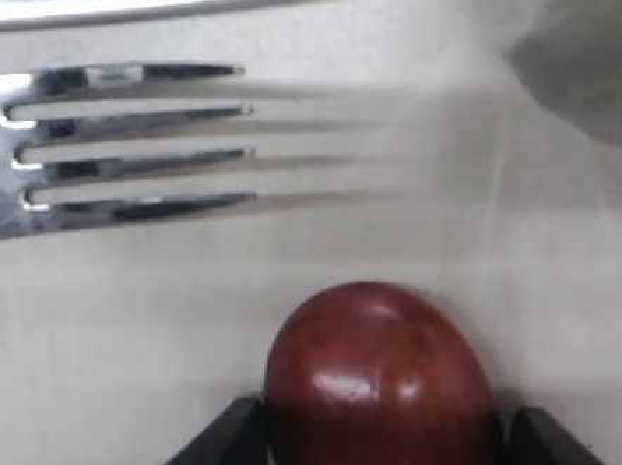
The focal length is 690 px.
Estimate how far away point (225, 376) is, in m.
0.119
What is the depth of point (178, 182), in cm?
11.0
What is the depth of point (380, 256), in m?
0.114
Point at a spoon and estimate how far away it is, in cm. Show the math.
Pixel: (387, 441)
Edge pixels: (277, 462), (501, 462)
Span in pixels = 501 - 277 = 224 px
Physical span ≈ 3.8 cm
Depth = focal length × physical span / span in pixels = 690 × 3.8 / 224 = 11.7 cm
